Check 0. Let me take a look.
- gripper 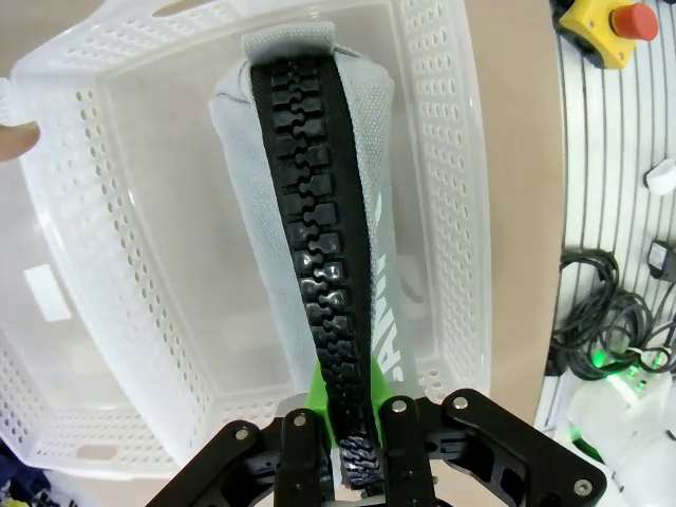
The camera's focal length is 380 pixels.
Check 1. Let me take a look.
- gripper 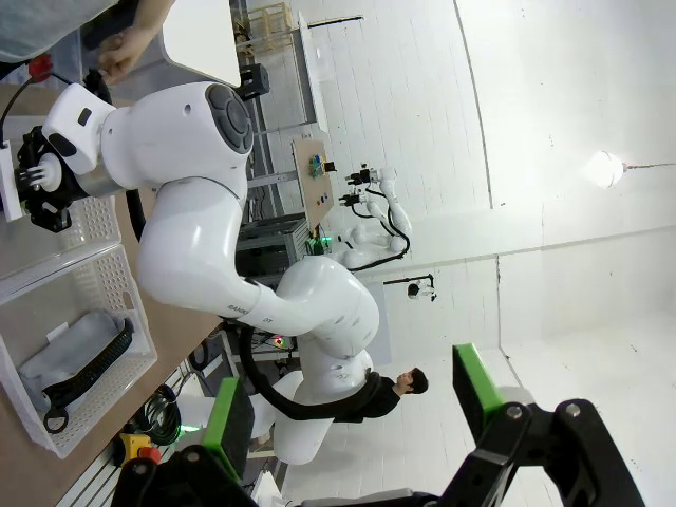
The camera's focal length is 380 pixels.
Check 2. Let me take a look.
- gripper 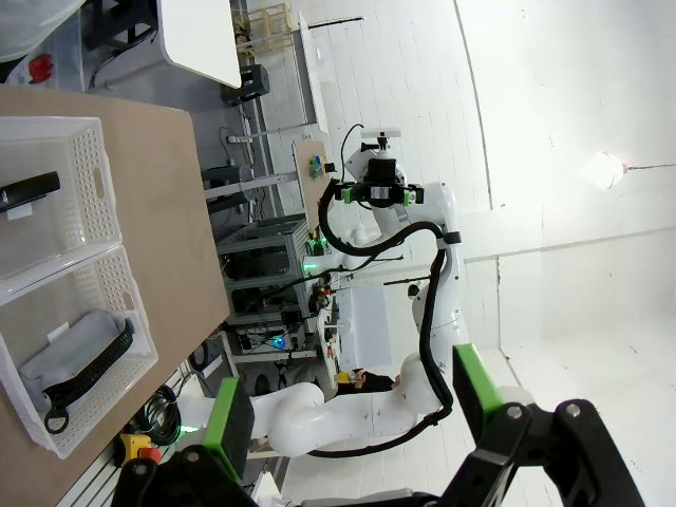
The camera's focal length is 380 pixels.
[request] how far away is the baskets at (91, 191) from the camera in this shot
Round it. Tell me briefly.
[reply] Its depth is about 53 centimetres.
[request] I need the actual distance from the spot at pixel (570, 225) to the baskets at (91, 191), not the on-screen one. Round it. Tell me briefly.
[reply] Estimated: 467 centimetres.
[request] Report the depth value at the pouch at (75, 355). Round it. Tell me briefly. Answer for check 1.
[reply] 46 centimetres or so.
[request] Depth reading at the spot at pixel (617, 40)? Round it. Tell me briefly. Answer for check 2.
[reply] Somewhere near 324 centimetres.
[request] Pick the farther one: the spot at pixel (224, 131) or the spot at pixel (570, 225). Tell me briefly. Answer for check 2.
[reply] The spot at pixel (570, 225), by depth.
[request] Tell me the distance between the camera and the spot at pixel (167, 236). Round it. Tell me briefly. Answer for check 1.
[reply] Its depth is about 33 centimetres.
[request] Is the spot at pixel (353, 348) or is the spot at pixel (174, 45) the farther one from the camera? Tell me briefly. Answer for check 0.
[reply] The spot at pixel (174, 45), it's more distant.
